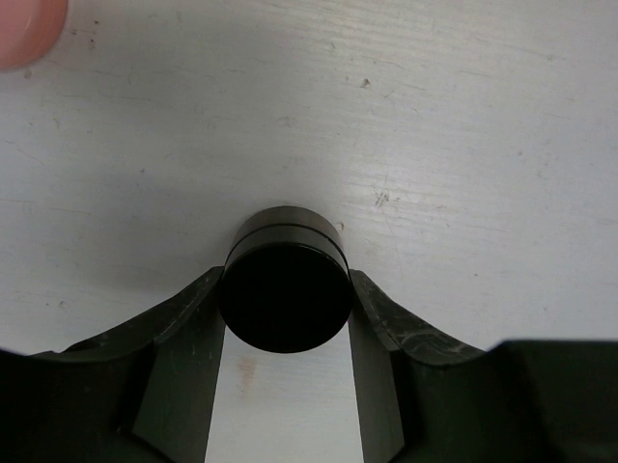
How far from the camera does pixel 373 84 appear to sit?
13.6 centimetres

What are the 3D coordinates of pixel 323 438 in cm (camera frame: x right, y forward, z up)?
(1.2, 21.0, -11.4)

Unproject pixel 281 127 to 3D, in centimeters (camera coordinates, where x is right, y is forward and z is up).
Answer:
(-0.7, 14.0, 4.0)

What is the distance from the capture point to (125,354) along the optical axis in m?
0.066

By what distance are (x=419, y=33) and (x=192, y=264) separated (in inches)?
4.87

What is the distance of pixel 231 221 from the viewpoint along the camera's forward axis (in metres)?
0.154

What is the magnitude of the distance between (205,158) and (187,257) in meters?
0.043

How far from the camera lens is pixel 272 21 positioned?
126 millimetres

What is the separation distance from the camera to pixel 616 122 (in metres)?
0.147

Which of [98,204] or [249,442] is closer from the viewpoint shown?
[98,204]

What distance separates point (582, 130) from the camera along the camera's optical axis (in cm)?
14.8

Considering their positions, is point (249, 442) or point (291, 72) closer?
point (291, 72)

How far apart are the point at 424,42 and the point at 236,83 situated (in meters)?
0.067

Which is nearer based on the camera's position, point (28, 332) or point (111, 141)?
point (111, 141)

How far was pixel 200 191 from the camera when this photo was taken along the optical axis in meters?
0.148

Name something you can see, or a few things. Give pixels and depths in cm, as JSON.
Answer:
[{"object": "black round jar", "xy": [285, 307], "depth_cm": 12.8}]

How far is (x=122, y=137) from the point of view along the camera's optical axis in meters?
0.138

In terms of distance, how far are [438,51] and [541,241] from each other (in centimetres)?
9.6
